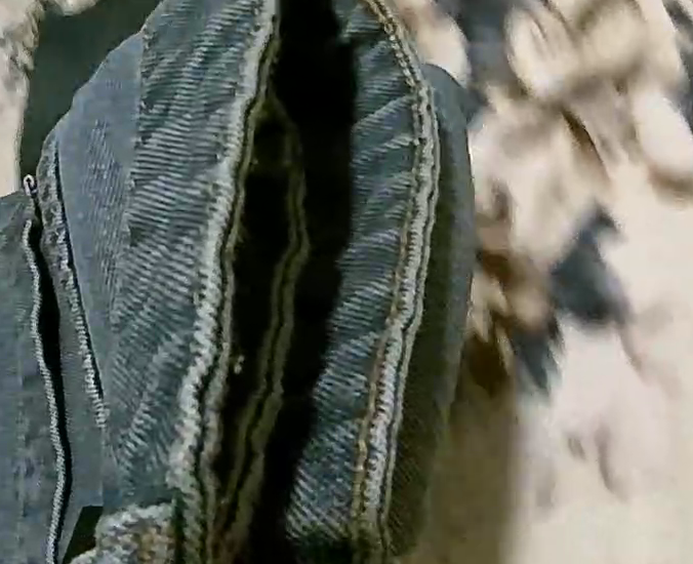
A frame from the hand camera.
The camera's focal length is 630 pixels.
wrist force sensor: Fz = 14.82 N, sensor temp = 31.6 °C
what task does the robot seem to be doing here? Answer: handling a garment
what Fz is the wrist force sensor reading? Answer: The wrist force sensor reads an Fz of 14.82 N.
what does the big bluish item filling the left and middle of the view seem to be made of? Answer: It looks like it's made of denim.
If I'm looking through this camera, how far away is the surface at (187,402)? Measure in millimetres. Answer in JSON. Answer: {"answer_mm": 70}
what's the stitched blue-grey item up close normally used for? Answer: wearing as clothing
